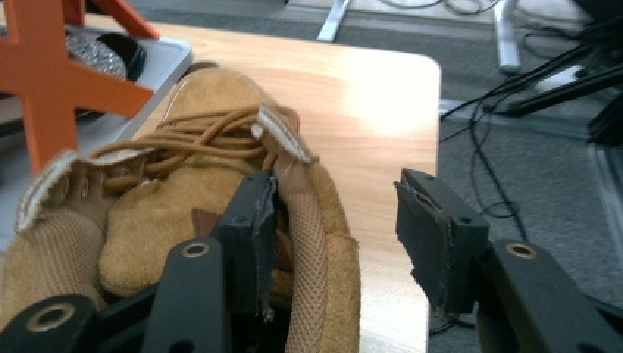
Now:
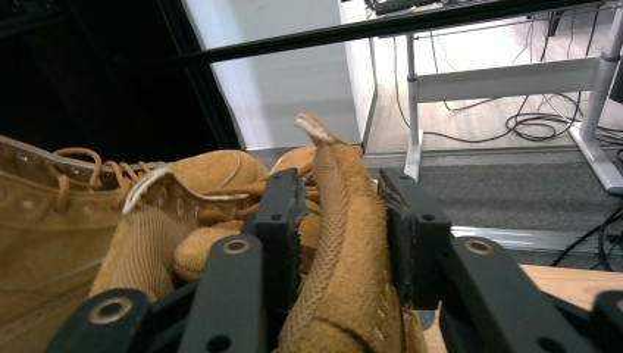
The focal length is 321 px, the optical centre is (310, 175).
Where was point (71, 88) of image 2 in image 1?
out of view
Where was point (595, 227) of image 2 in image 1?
[476, 98]
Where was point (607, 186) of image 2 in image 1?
[502, 63]
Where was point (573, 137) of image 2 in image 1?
[494, 15]
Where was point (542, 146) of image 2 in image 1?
[464, 20]
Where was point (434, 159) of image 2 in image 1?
[357, 20]
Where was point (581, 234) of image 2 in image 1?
[462, 103]
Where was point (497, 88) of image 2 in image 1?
out of view
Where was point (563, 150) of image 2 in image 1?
[480, 27]
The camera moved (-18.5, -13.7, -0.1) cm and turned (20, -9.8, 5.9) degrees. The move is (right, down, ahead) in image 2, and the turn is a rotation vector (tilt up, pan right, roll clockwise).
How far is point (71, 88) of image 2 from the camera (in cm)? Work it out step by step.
Match in image 1: out of view, so can't triangulate
Depth by eye ≈ 112.9 cm
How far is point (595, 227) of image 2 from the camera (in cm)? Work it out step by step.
Match in image 1: (476, 98)
Lens distortion: small
With the camera's turn undone = (476, 98) rotated by (-20, 9.8, -5.9) degrees = (542, 189)
Disparity in x = 542 − 595 = -53 px
Pixels from centre = 542 − 310 = 232 px
Depth = (focal length × move right − pixels from centre × move ahead) ÷ disparity = (321 × (-18.5) − 232 × (-0.1)) ÷ (-53) = (-5938.5 − (-23.2)) ÷ (-53) = -5915.3 ÷ (-53) = 111.6 cm
